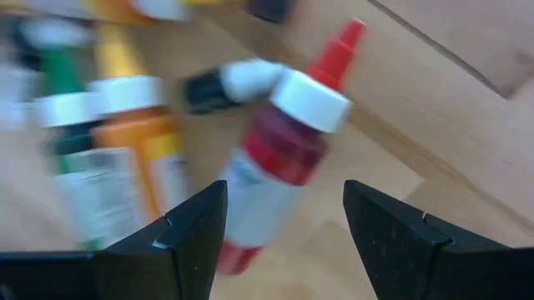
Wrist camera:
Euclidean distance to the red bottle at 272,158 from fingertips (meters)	0.018
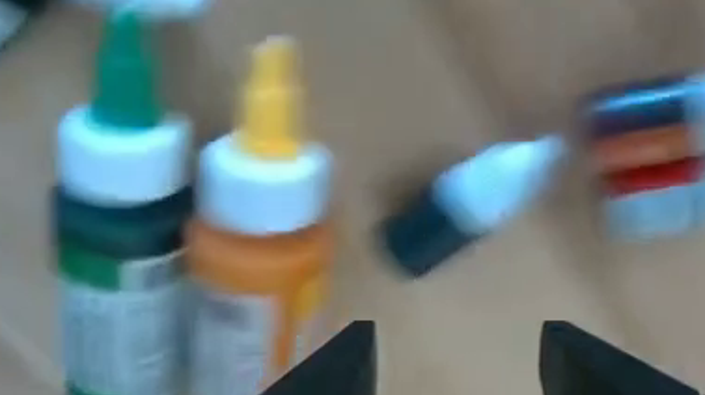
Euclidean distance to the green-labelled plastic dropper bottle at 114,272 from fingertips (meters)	0.093
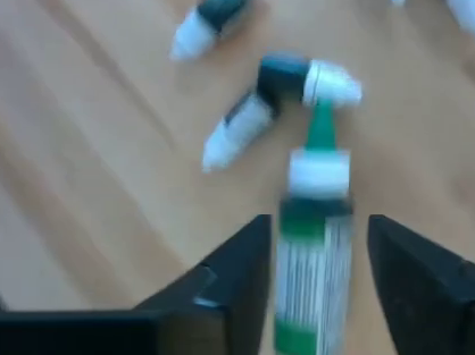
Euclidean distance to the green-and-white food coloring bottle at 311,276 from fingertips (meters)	0.057
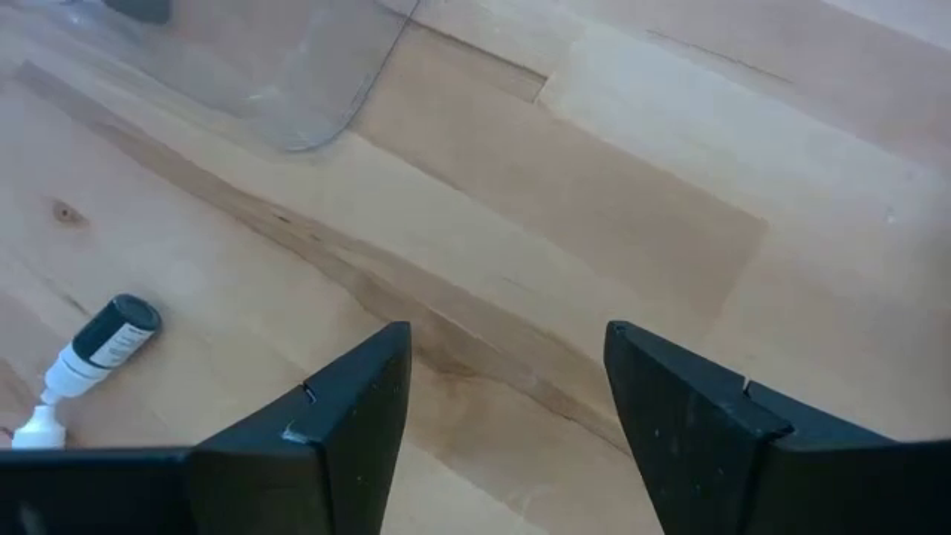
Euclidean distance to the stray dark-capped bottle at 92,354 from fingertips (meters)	0.166
